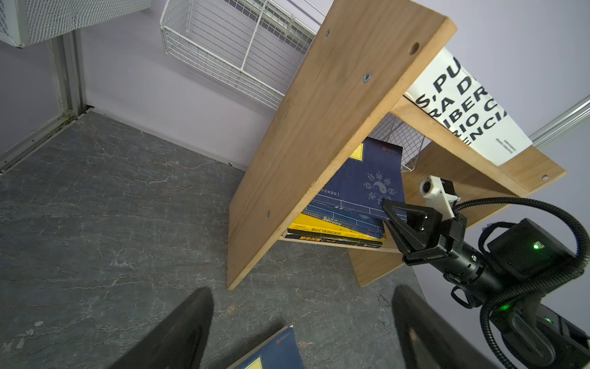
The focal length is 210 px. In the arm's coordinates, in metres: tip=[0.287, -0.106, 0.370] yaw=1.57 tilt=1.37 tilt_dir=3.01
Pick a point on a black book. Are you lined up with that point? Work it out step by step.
Black book: at (332, 237)
Spot straight below the gripper: below the picture
Offset right in the picture ~ 0.146 m
Offset up in the picture ~ 0.163 m
Picture right, in the arm's axes = (cos(yaw), sin(yaw)) = (cos(1.57), sin(1.57)) = (0.001, 1.000)
Picture up, in the arm's axes = (-sin(yaw), cos(yaw)) = (-1.000, 0.001)
Move = offset right * picture right + offset up * picture up = 0.146 * (0.001, 1.000) + 0.163 * (-1.000, 0.001) = (-0.163, 0.146) m
Target = tip + move = (0.287, -0.106) + (-0.163, 0.146) = (0.124, 0.040) m
Distance to move = sqrt((-0.163)**2 + 0.146**2) = 0.219 m
Lined up (within 0.02 m)? 0.219 >= 0.02, so no
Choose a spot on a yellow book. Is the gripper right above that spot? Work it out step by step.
Yellow book: at (319, 224)
Spot straight below the gripper: below the picture
Offset right in the picture ~ 0.108 m
Offset up in the picture ~ 0.163 m
Picture right, in the arm's axes = (cos(yaw), sin(yaw)) = (cos(1.57), sin(1.57)) = (0.001, 1.000)
Picture up, in the arm's axes = (-sin(yaw), cos(yaw)) = (-1.000, 0.001)
Move = offset right * picture right + offset up * picture up = 0.108 * (0.001, 1.000) + 0.163 * (-1.000, 0.001) = (-0.163, 0.108) m
Target = tip + move = (0.287, -0.106) + (-0.163, 0.108) = (0.124, 0.002) m
Distance to move = sqrt((-0.163)**2 + 0.108**2) = 0.196 m
Lined up (within 0.02 m)? 0.196 >= 0.02, so no
